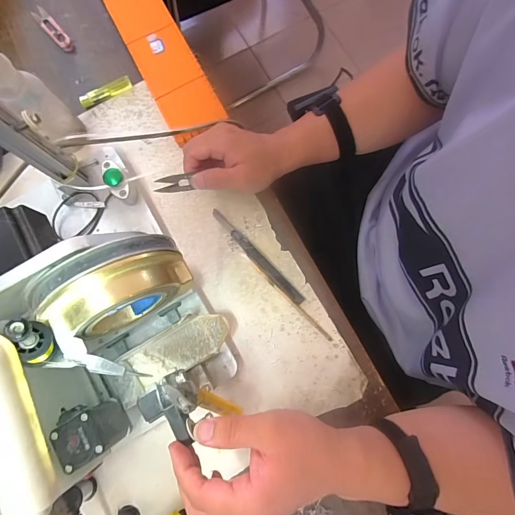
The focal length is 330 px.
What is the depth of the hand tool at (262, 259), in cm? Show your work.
Opposite edges: (212, 212), (301, 303)
Physical size across the line of sight ≈ 16.5 cm
Size in pixels = sqrt((301 - 212)^2 + (303 - 212)^2) = 127 px
Depth = focal length * physical size / size in pixels = 330 * 16.5 / 127 = 42.9 cm
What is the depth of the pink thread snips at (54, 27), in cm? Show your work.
Opposite edges: (36, 7), (75, 50)
Physical size across the line of sight ≈ 9.0 cm
Size in pixels = sqrt((75 - 36)^2 + (50 - 7)^2) = 58 px
Depth = focal length * physical size / size in pixels = 330 * 9.0 / 58 = 51.2 cm
